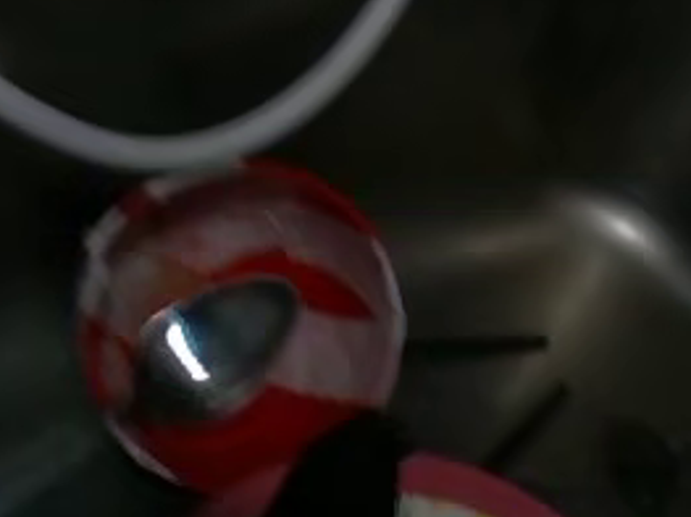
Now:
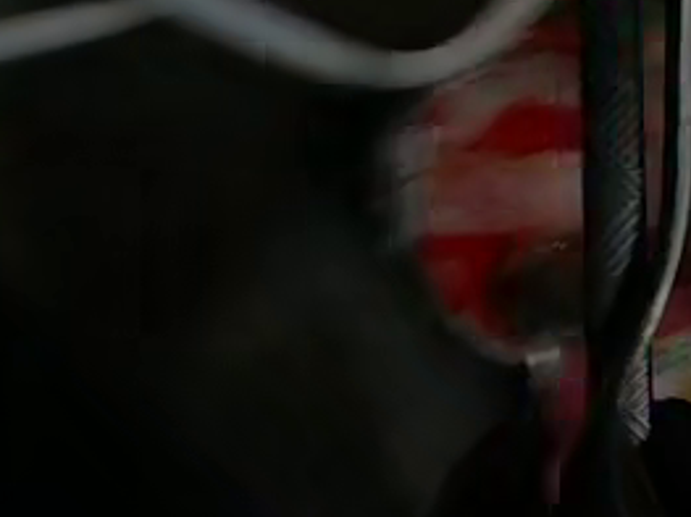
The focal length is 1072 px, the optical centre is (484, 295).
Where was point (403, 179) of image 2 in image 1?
[116, 284]
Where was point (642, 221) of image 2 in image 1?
moved
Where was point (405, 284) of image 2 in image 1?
[86, 385]
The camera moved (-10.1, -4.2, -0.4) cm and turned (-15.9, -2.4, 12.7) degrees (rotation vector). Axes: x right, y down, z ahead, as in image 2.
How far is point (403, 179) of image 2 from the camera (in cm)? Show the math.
Match in image 1: (116, 284)
Lens distortion: small
Without the rotation = (116, 284) rotated by (15.9, 2.4, -12.7) degrees = (128, 62)
Shift in x = 128 − 403 = -275 px
Pixels from centre = 128 − 484 = -356 px
Depth = (focal length × move right − pixels from centre × move ahead) / shift = (1072 × (-10.1) − (-356) × (-0.4)) / (-275) = (-10827.2 − 142.4) / (-275) = -10969.6 / (-275) = 39.9 cm
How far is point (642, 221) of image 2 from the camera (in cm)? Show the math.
Match in image 1: it moved, so can't triangulate
Depth by eye ≈ 9.5 cm
